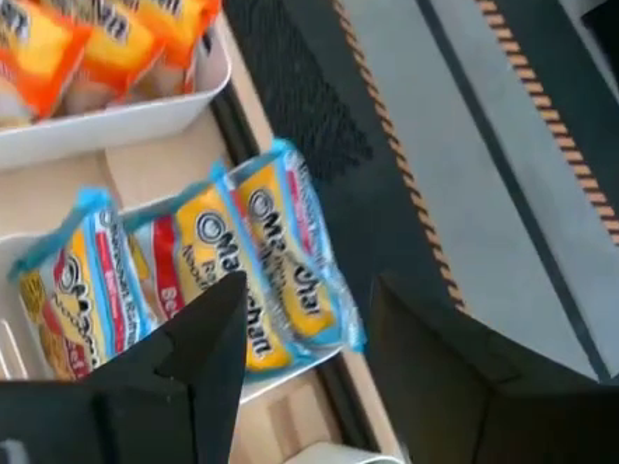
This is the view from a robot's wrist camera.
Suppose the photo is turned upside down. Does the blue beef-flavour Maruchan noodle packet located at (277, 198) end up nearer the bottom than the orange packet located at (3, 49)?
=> No
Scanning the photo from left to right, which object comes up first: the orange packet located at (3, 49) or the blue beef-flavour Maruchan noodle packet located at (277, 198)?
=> The orange packet
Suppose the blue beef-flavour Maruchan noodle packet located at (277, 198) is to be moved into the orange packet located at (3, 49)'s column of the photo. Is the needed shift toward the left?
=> Yes
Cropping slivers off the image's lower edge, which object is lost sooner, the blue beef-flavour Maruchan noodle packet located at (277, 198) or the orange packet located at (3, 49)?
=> The blue beef-flavour Maruchan noodle packet
